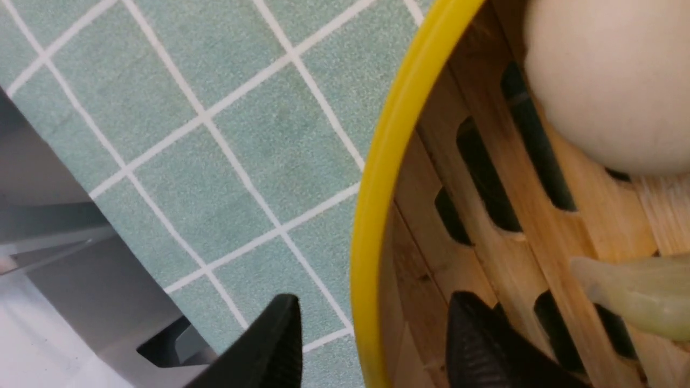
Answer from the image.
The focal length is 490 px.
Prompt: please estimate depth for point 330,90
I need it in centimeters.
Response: 15.9

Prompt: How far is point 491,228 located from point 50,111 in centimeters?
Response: 16.8

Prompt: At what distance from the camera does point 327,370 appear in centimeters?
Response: 19.4

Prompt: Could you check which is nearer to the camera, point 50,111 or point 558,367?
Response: point 558,367

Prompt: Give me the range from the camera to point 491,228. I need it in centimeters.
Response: 14.5

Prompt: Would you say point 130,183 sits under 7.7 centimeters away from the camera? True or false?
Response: False.

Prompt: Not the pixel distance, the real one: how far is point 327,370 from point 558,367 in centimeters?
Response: 12.7

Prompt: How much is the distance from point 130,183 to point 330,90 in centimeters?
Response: 8.9

